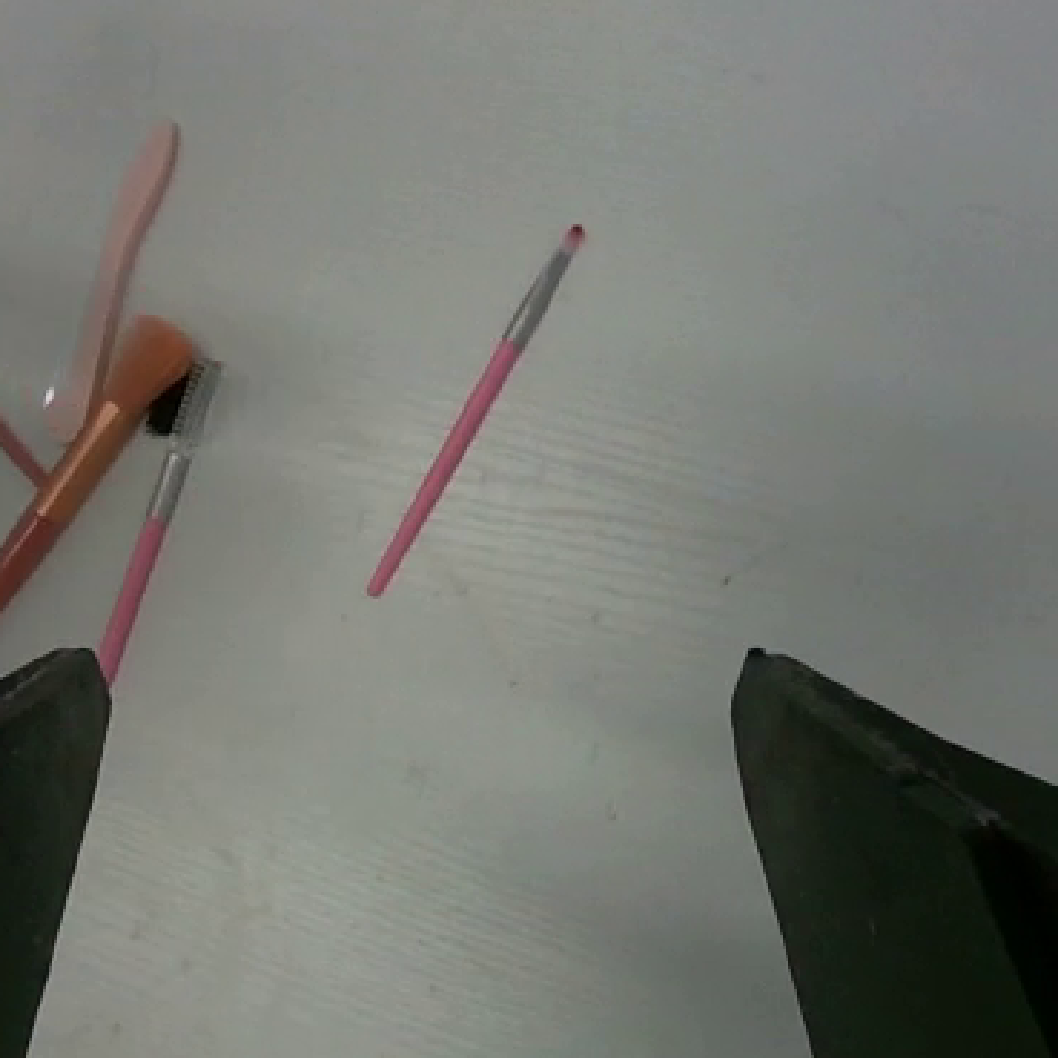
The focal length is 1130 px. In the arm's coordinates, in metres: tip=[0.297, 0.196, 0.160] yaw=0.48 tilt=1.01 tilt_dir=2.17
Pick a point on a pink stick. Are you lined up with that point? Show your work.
Pink stick: pixel (508, 351)
Where the gripper would land, going straight down: (535, 676)
Error right in the picture ≈ -0.006 m
Error up in the picture ≈ 0.090 m
Picture right, in the arm's axes = (cos(yaw), sin(yaw)) = (cos(0.48), sin(0.48)) = (0.887, 0.462)
Picture up, in the arm's axes = (-sin(yaw), cos(yaw)) = (-0.462, 0.887)
Move = error right × picture right + error up × picture up = -0.006 × (0.887, 0.462) + 0.090 × (-0.462, 0.887) = (-0.047, 0.077) m
Target = tip + move = (0.297, 0.196) + (-0.047, 0.077) = (0.250, 0.273) m
Length of the move = √((-0.047)² + 0.077²) = 0.090 m
Lined up (within 0.02 m)? 0.090 ≥ 0.02, so no
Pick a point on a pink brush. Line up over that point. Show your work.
Pink brush: pixel (144, 184)
Where the gripper would land, going straight down: (535, 676)
Error right in the picture ≈ -0.118 m
Error up in the picture ≈ 0.150 m
Picture right, in the arm's axes = (cos(yaw), sin(yaw)) = (cos(0.48), sin(0.48)) = (0.887, 0.462)
Picture up, in the arm's axes = (-sin(yaw), cos(yaw)) = (-0.462, 0.887)
Move = error right × picture right + error up × picture up = -0.118 × (0.887, 0.462) + 0.150 × (-0.462, 0.887) = (-0.174, 0.079) m
Target = tip + move = (0.297, 0.196) + (-0.174, 0.079) = (0.123, 0.275) m
Length of the move = √((-0.174)² + 0.079²) = 0.191 m
Already lined up (within 0.02 m)? 0.191 ≥ 0.02, so no
